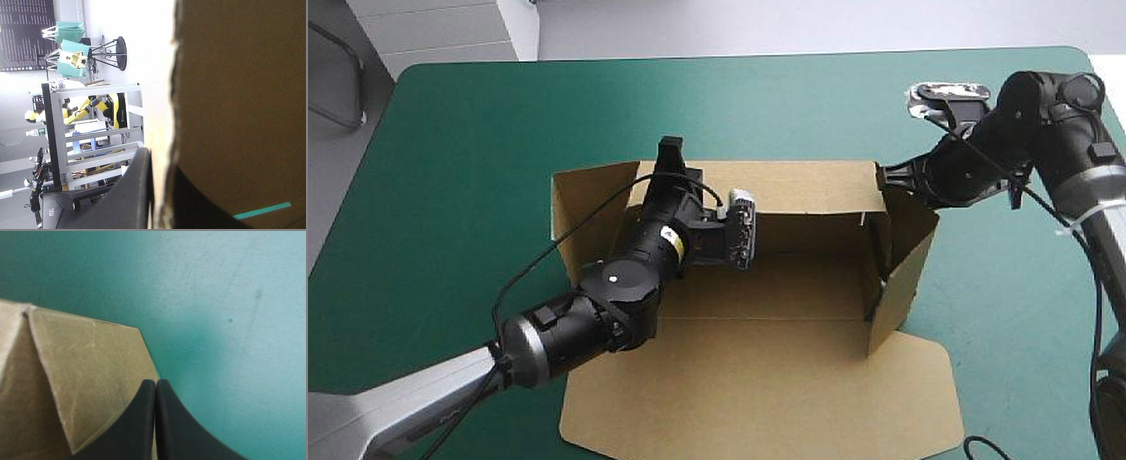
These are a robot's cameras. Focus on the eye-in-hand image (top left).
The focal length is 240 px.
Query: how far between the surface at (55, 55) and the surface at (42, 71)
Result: 1.57 m.
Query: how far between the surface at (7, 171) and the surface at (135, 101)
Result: 2.93 m.
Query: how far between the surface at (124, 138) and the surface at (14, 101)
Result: 2.18 m.
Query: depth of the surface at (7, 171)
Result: 4.32 m.
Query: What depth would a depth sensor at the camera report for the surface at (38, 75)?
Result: 4.43 m.
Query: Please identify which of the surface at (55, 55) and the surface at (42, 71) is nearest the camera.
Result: The surface at (55, 55).
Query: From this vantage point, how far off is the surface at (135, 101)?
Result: 3.18 m.
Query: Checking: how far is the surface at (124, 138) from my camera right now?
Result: 3.83 m.
